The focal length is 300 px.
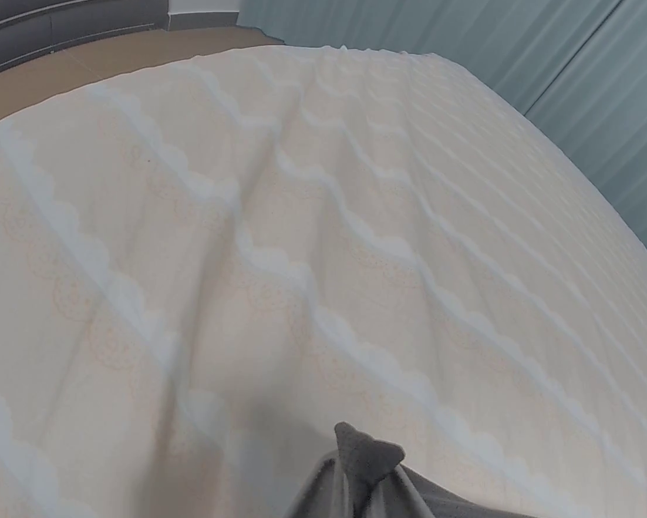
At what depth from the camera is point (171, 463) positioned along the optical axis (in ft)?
0.30

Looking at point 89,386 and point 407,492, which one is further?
point 89,386

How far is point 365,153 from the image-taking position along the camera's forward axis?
0.861 ft

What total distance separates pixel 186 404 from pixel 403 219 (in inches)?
7.27

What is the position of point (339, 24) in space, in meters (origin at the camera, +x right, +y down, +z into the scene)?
(0.053, -1.206, 1.380)

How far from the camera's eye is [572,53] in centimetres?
85.6

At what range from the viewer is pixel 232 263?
0.15m

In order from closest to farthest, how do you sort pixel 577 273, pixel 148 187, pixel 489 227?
pixel 148 187 → pixel 489 227 → pixel 577 273

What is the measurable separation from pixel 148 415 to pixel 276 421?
0.05 m

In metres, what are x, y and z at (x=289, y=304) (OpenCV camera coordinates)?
(-0.017, 0.022, 0.148)

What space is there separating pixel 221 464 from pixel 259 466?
15mm

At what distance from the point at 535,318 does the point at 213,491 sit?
25.9cm

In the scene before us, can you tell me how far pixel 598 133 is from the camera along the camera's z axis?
0.94 metres

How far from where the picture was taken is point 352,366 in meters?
0.14

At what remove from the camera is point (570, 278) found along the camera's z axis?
29.1 cm

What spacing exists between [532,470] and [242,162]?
0.27m

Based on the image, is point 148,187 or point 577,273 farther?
point 577,273

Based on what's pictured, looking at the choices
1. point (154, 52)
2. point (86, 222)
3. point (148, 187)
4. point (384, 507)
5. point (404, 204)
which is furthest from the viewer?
point (154, 52)

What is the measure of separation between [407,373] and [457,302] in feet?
0.24

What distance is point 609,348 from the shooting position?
24.7 cm

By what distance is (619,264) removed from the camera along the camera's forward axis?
0.45 m

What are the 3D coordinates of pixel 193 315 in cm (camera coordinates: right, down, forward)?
(-5.7, 2.4, 12.8)

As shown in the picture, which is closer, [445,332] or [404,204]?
[445,332]
